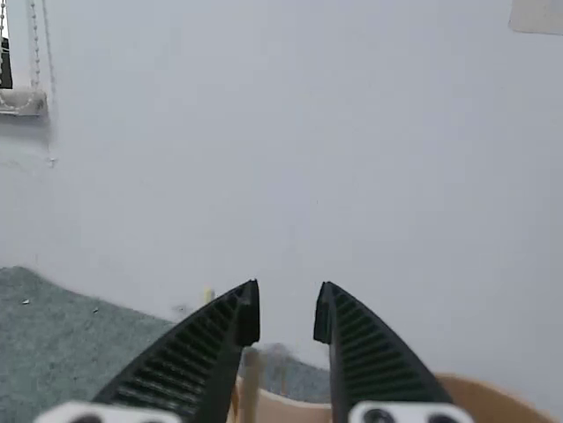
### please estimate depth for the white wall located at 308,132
I'd estimate 36.4 centimeters.

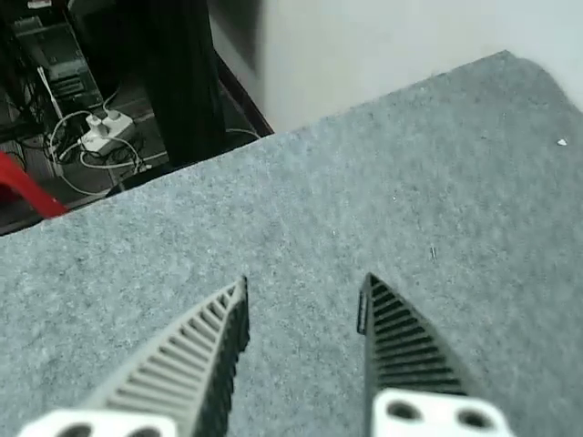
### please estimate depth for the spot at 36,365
I'd estimate 30.0 centimeters.

